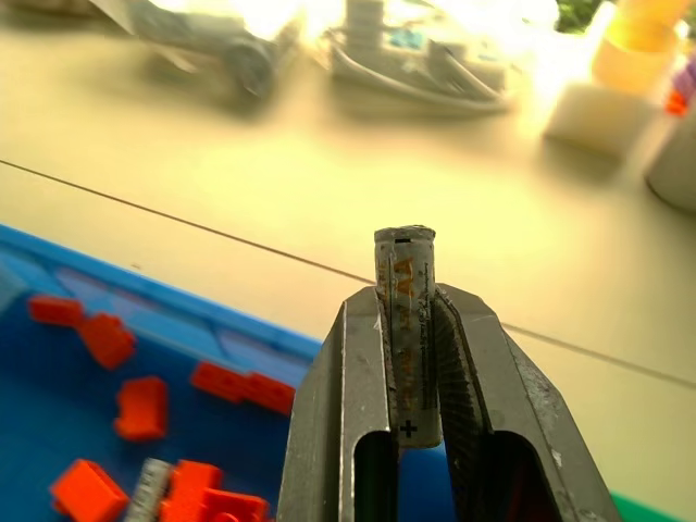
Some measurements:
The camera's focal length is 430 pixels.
Is the battery at 406,327 nearer to the camera than pixel 176,408, or the other way round?
The battery at 406,327.

Report the point-to-point distance between the battery at 406,327 and pixel 176,408. Answer in m.
0.169m.

If I'm looking through this camera, how far away is pixel 250,387 in m?
0.217m.

Pixel 315,367 is how far from the camera in m?
0.070m.

Guess how far pixel 172,227 is from the lens. Answer in m.
0.291m.

From this vantage point, how far off is pixel 48,425 in m?
0.209m.

